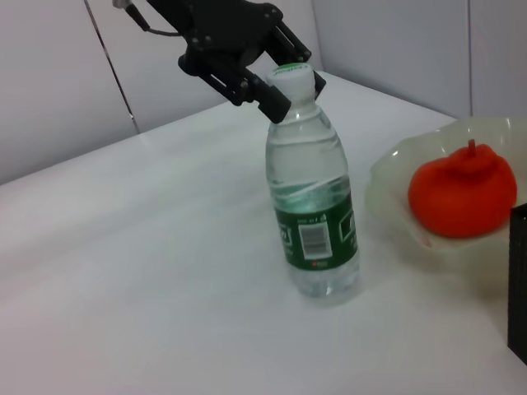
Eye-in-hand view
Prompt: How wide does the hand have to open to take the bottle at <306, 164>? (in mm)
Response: About 59 mm, judging by the image.

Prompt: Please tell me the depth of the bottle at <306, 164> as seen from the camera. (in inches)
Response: The camera is 13.8 in from the bottle at <306, 164>.

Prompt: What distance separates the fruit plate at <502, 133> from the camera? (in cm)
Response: I'd estimate 48.0 cm.

